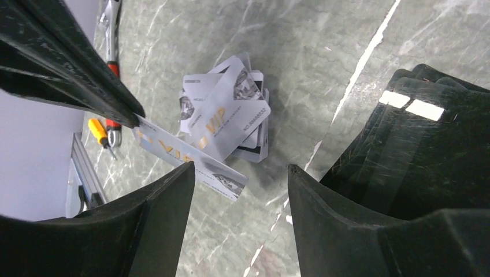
The small orange screwdriver near (96, 127), left or right of the fingertips, and how much?
A: 0.270 m to the right
B: 0.270 m to the left
B
The card near (233, 109), left or right of the fingertips, and how much?
0.007 m to the left
Tell me the distance from the camera to the card near (233, 109).
A: 0.191 m
B: 0.374 m
A
In gripper-forward terms, how far away is the small orange screwdriver near (96, 127) from the tips?
A: 0.219 m
B: 0.402 m
C: 1.351 m
D: 0.737 m
A
